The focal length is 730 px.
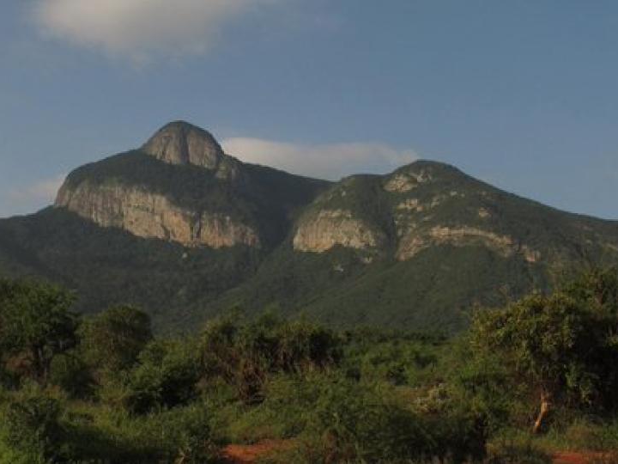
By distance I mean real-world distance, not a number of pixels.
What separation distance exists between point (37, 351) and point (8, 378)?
355 cm

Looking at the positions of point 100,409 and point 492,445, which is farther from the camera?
point 100,409

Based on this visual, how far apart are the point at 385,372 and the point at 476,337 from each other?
14438 mm

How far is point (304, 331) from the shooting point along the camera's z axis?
23.8 meters

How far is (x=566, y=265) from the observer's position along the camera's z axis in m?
23.2

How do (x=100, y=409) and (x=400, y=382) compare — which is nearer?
(x=100, y=409)

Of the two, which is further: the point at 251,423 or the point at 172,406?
the point at 172,406

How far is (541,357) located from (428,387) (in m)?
7.51

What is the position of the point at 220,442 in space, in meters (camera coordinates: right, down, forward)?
(-1.68, 3.97, 13.91)

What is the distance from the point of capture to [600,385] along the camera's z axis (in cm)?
1561

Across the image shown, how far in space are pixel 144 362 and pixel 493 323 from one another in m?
12.2

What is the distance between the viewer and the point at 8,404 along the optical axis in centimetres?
1383

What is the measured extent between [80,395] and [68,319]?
8091 mm

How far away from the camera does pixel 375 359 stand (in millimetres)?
33880

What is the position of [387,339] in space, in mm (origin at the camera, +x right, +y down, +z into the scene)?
(5646, 7731, 52548)

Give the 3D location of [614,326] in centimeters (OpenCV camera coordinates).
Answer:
(661, 205, 1570)

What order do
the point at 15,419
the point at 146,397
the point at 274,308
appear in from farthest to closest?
the point at 274,308 → the point at 146,397 → the point at 15,419

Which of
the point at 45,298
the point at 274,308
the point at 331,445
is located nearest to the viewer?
the point at 331,445

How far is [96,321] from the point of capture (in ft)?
105

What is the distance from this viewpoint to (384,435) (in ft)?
34.3

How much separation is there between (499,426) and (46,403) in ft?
26.6

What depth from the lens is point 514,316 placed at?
15.1m

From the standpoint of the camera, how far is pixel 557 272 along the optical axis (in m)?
22.6
